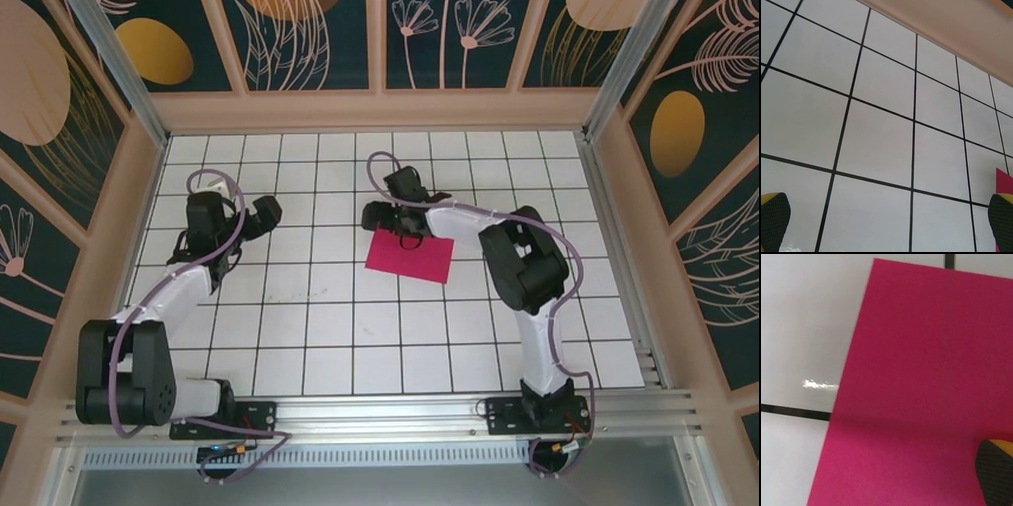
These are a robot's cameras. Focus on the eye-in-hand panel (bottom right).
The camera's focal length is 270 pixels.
Question: Estimate the left/right move needed to align the gripper with the paper at [957, 382]. In cm, please. Return JSON. Use signs: + is right.
Answer: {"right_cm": 3.5}

Question: From the hand camera, give the paper at [957, 382]'s vertical offset from the gripper centerline. In cm, please. Return JSON. Use signs: + is up.
Answer: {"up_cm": 2.0}

Question: How far ahead of your fingertips is the paper at [957, 382], counting only the way the gripper faces in cm? Return JSON.
Answer: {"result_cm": 1.6}

